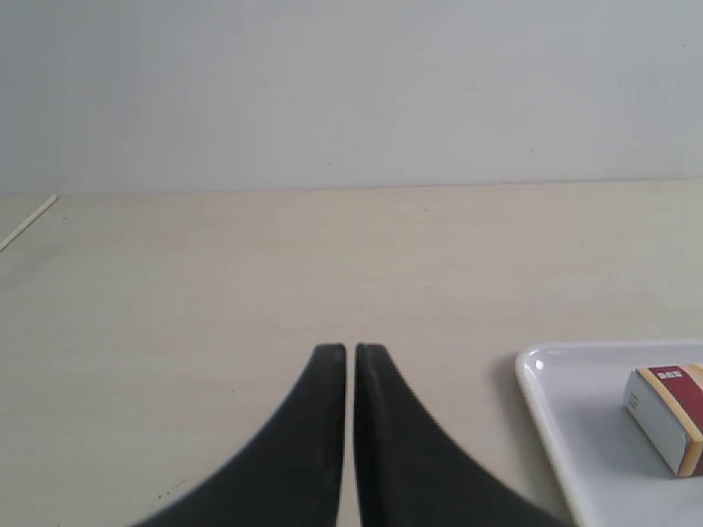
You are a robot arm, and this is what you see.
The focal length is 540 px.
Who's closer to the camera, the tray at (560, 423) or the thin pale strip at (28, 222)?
Should be the tray.
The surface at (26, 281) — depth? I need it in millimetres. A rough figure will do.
528 millimetres, roughly.
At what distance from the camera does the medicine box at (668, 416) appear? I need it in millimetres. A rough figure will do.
Around 309 millimetres.
